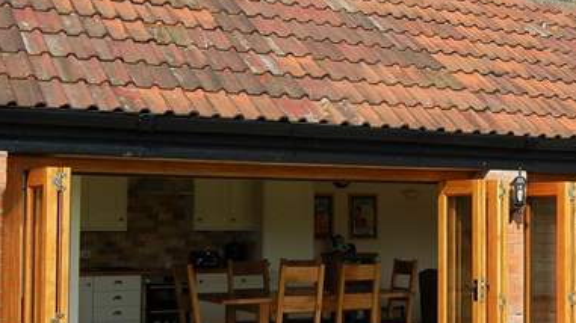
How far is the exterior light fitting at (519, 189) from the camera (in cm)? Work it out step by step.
Endpoints: (518, 170), (518, 212)
True span ~ 33.9 cm
Apparent span = 212 - 170 = 42 px
Focal length ~ 980 px
Distance = focal length * true span / apparent span = 980 * 33.9 / 42 = 791.0 cm
